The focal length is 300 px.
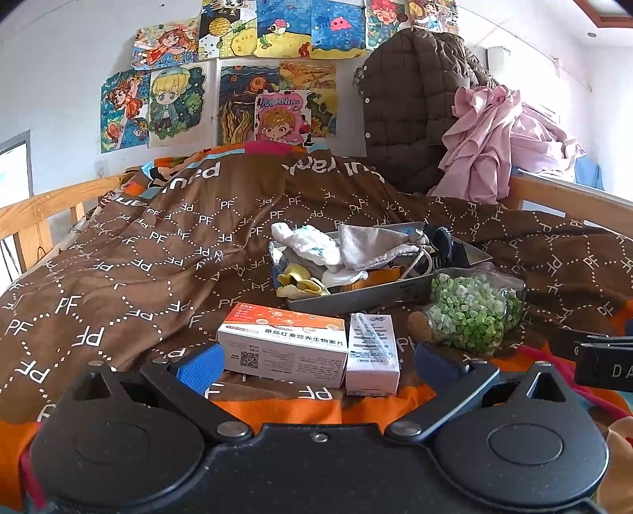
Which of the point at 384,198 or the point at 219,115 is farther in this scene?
the point at 219,115

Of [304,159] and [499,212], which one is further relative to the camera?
[304,159]

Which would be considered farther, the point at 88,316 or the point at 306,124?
the point at 306,124

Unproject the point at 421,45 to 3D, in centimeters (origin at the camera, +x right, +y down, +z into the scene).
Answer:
(35.7, -80.7, 77.2)

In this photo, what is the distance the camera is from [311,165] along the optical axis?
0.840 m

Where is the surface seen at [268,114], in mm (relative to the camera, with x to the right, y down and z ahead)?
(-227, -695, 1156)

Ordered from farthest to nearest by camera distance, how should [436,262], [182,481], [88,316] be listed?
1. [436,262]
2. [88,316]
3. [182,481]

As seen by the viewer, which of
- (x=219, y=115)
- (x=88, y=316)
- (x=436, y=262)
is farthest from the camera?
(x=219, y=115)

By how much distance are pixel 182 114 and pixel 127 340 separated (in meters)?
1.177

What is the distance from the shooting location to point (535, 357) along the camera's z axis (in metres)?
0.269

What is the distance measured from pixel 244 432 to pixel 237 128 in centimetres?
132.3

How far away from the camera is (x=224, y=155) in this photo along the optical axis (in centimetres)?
83.2

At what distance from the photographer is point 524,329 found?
1.115ft

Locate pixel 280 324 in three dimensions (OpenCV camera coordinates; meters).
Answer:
(-0.043, 0.054, 0.312)

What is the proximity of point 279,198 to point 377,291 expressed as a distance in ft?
1.426

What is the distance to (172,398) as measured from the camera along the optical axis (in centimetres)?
6.9

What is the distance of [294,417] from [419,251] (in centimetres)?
30.7

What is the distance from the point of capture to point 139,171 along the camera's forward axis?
89.6cm

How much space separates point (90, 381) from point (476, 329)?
0.371m

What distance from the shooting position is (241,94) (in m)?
1.092

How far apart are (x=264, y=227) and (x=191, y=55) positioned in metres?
0.998

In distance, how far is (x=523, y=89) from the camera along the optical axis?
135.3 cm

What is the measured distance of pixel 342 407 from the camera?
263 millimetres
